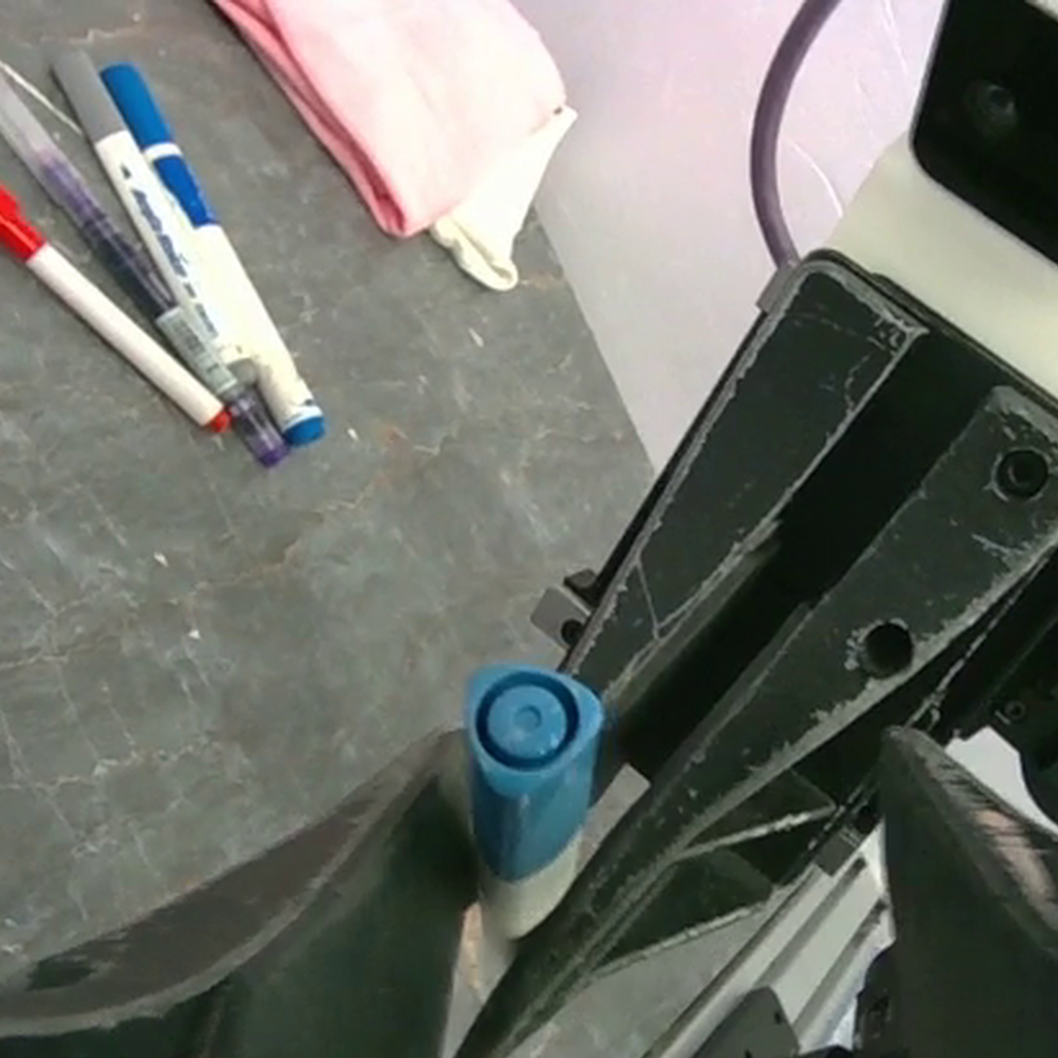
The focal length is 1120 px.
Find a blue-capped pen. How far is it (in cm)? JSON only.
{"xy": [292, 400], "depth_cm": 38.7}
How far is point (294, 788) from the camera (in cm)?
33.2
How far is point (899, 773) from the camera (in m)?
0.131
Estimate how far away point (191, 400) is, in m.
0.353
